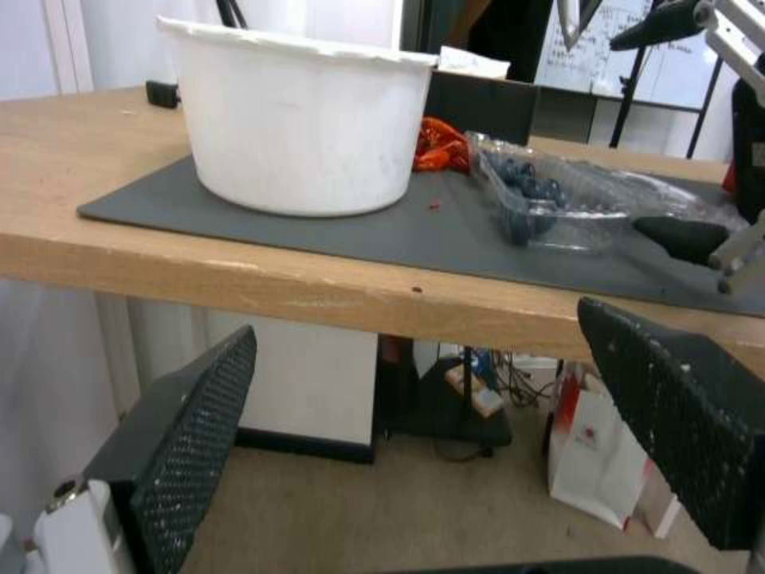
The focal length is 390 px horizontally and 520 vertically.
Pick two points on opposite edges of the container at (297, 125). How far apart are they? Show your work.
Physical span ≈ 17.7 cm
Edge pixels: (184, 110), (415, 142)
Span in pixels = √((415 - 184)² + (142 - 110)²) = 233 px
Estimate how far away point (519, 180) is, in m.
0.35
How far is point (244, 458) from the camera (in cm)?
111.1
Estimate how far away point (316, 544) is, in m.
0.95
